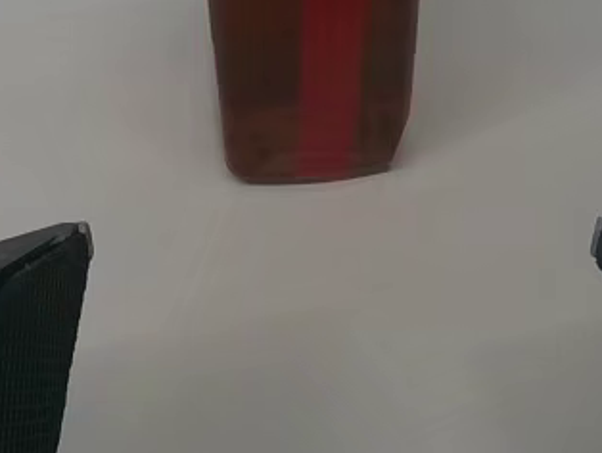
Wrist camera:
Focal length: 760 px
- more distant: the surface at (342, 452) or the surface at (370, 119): the surface at (370, 119)
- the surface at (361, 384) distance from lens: 134 mm
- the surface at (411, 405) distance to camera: 130 mm
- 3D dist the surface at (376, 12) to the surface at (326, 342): 63 mm
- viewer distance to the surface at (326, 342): 141 mm
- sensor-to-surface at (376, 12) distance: 144 mm
